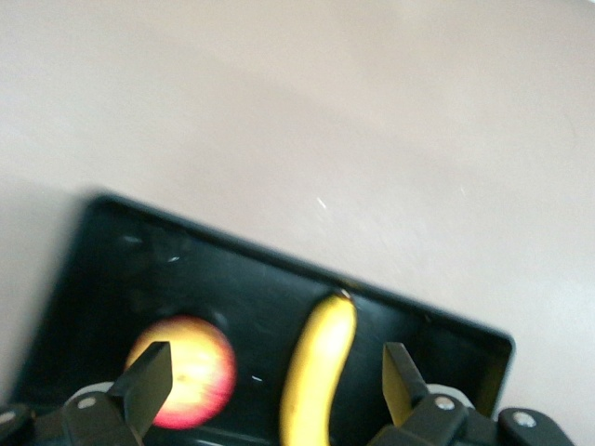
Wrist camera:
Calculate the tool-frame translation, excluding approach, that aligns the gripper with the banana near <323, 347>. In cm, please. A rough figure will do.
right 3 cm, down 6 cm

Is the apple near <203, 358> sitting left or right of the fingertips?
left

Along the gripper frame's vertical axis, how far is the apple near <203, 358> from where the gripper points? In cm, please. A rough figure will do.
down 4 cm

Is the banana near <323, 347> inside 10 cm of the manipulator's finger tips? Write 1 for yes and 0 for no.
0

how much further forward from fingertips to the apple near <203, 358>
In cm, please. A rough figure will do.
8 cm

